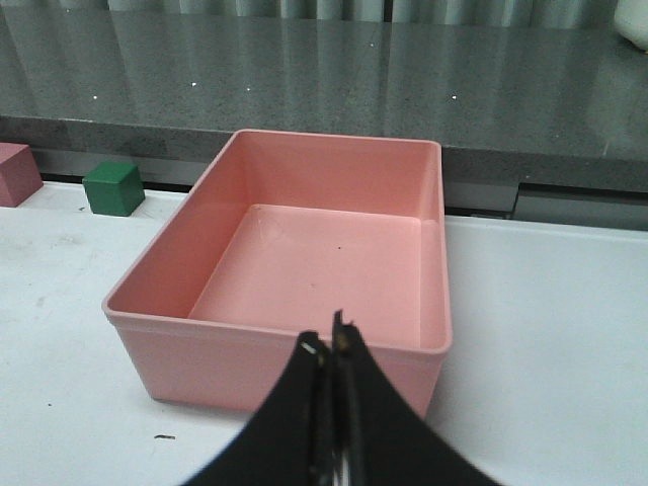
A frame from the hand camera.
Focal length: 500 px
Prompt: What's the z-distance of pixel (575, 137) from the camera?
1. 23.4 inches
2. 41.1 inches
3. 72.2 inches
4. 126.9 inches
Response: 1

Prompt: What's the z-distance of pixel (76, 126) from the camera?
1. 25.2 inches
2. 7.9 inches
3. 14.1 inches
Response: 1

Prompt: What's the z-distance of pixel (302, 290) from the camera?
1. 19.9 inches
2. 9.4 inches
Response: 1

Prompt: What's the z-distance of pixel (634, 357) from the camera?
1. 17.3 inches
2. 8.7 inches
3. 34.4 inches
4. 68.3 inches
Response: 1

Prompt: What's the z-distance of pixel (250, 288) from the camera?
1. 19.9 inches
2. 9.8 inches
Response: 1

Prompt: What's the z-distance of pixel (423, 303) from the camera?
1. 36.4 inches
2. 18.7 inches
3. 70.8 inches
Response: 2

